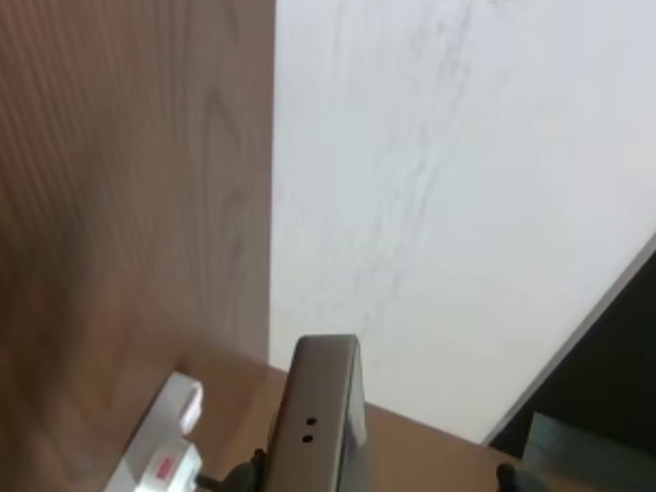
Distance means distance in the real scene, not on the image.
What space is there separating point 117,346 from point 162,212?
10.3cm

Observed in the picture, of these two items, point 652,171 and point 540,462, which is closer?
point 652,171

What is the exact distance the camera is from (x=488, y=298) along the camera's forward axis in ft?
2.542

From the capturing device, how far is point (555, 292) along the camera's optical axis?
716 mm

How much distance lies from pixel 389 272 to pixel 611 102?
36.3 cm

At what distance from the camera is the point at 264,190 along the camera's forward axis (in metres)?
0.748

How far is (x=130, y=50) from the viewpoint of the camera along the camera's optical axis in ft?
1.252

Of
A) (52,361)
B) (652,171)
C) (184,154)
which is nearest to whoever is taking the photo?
(52,361)

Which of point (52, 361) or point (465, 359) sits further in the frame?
point (465, 359)

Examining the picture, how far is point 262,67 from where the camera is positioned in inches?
23.21

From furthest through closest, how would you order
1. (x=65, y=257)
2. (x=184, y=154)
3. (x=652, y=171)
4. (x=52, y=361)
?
(x=652, y=171) → (x=184, y=154) → (x=52, y=361) → (x=65, y=257)

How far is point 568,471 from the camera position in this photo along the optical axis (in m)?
1.039

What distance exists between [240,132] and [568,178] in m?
0.279

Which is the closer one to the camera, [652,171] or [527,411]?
[652,171]

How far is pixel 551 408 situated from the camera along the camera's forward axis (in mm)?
938

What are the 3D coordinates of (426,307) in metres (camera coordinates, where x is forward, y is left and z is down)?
(0.840, -0.120, 0.074)

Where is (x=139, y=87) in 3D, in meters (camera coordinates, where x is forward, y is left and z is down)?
(0.404, 0.103, -0.088)

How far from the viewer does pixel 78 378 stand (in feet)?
1.569

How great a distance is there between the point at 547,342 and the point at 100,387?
0.502 metres

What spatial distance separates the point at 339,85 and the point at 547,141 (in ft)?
0.595

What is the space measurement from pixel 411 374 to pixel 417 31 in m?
0.588

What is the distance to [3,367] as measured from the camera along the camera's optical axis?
0.382m

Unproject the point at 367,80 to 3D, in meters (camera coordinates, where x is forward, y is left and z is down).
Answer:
(0.589, -0.035, -0.138)
